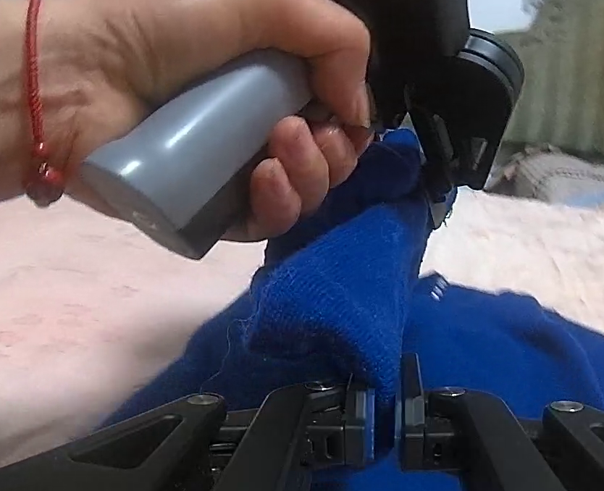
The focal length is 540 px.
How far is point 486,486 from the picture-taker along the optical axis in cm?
6.9

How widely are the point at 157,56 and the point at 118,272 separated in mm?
295

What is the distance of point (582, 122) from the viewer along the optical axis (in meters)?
1.351

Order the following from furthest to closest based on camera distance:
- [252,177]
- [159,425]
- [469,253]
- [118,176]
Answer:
[469,253] → [252,177] → [118,176] → [159,425]

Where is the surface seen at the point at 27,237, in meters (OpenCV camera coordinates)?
(-0.264, -0.006, 0.469)

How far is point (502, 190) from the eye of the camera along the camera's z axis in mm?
1361

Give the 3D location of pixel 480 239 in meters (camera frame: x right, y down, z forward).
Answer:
(0.176, -0.006, 0.515)

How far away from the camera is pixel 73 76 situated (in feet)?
0.438

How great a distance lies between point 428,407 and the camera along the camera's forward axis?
10.3 centimetres

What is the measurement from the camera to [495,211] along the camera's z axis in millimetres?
620

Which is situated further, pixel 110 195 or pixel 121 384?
pixel 121 384

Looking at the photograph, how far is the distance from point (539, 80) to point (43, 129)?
1.478 m

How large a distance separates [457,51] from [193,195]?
11.0cm

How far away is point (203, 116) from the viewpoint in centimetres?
14.4

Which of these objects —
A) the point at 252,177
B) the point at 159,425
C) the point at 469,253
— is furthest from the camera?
the point at 469,253

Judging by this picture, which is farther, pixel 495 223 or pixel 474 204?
pixel 474 204

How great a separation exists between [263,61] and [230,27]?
0.61 inches

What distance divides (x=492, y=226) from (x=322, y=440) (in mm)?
510

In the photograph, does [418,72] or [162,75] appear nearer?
[162,75]

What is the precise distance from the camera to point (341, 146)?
17.9 centimetres

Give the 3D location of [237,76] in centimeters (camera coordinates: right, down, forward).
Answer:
(-2.0, -4.8, 15.1)

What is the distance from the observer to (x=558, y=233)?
54.4 cm

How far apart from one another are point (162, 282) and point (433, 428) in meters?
0.327
